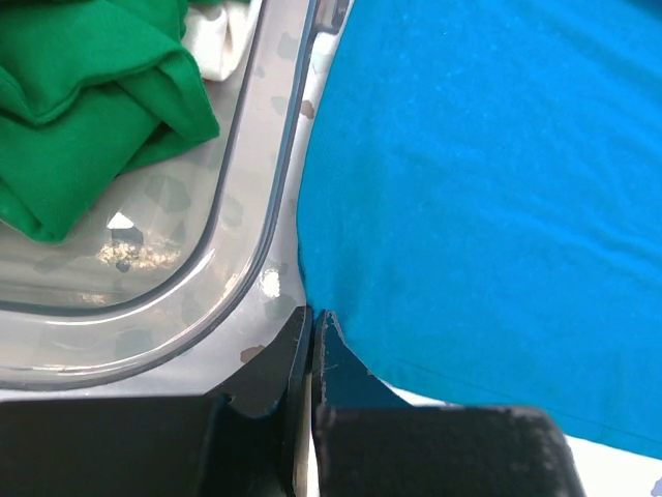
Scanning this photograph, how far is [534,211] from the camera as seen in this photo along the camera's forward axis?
220 mm

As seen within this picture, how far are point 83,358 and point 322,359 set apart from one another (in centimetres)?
11.2

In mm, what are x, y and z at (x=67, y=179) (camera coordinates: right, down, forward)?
(-93, -25, 137)

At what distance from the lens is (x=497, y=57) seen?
0.760 ft

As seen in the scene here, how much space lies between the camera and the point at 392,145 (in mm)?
203

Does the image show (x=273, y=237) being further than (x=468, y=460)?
Yes

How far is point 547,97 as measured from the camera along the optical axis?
0.237m

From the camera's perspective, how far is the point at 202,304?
169 mm

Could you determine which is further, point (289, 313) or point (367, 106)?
point (367, 106)

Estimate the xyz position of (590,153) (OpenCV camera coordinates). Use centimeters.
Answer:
(15.0, -5.8, 23.8)

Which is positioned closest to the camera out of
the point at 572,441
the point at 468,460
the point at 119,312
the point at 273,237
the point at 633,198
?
the point at 468,460

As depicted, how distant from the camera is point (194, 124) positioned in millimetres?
153

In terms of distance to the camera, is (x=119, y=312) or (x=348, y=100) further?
(x=348, y=100)

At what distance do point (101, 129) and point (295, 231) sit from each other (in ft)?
0.277

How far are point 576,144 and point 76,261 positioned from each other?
266 millimetres

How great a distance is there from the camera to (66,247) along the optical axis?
0.520ft

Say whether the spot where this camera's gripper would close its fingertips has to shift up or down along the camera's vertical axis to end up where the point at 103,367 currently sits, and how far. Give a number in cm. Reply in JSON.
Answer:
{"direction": "down", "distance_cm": 2.0}

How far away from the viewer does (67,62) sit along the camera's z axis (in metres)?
0.126

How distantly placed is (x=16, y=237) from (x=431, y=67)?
0.210 meters

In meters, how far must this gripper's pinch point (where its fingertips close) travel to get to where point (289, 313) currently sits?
0.033

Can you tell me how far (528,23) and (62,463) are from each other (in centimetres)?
29.6

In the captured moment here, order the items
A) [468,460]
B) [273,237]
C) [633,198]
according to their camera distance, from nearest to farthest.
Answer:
[468,460]
[273,237]
[633,198]

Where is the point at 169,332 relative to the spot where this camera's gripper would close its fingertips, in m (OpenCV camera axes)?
(-0.061, 0.009, 0.016)

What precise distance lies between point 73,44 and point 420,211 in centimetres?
15.2

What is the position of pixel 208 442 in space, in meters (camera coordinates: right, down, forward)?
(-0.011, 0.017, 0.035)

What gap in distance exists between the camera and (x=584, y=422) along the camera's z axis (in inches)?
8.09

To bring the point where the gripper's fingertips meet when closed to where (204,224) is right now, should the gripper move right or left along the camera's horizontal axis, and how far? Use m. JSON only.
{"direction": "left", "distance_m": 0.050}
